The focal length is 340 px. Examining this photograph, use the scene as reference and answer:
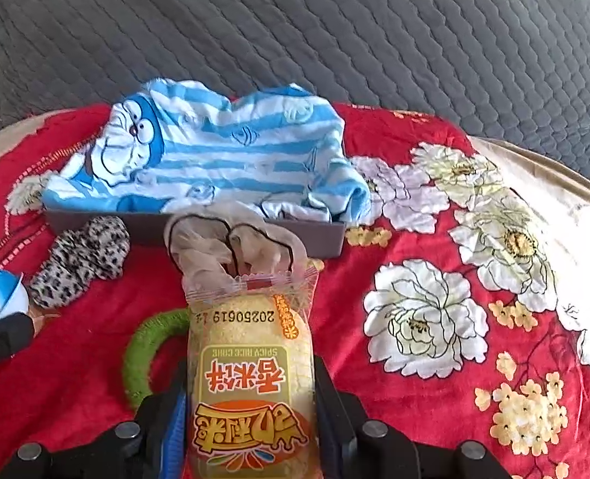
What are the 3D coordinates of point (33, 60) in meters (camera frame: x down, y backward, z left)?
(-0.462, -0.535, 0.595)

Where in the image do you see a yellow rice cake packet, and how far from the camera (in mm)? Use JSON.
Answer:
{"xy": [249, 389], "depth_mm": 90}

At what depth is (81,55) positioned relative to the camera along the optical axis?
1.835 ft

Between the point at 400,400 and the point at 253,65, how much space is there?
0.64 m

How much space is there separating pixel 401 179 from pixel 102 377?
368 millimetres

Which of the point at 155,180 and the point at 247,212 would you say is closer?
the point at 247,212

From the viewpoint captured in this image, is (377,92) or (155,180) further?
(377,92)

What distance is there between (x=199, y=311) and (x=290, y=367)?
0.122 ft

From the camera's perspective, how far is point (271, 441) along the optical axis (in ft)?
0.26

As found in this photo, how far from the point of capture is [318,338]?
8.85 inches

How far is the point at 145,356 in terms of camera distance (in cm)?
19.0

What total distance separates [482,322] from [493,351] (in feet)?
0.09

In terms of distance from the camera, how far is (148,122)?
411 millimetres

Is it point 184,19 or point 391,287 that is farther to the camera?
point 184,19

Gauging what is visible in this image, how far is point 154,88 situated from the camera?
1.309 ft

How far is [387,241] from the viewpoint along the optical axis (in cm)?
29.4

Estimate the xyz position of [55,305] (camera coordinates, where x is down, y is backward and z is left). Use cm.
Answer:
(4.8, -21.4, 19.0)

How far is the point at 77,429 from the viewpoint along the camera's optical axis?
15.3cm
